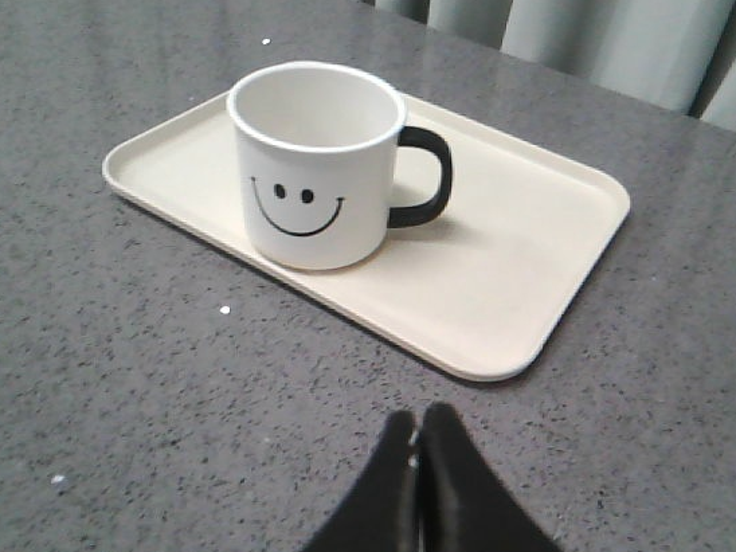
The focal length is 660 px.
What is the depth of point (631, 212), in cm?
46.6
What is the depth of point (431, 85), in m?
0.576
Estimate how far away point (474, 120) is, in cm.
54.1
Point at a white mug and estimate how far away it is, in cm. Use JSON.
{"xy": [320, 125], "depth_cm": 40.5}
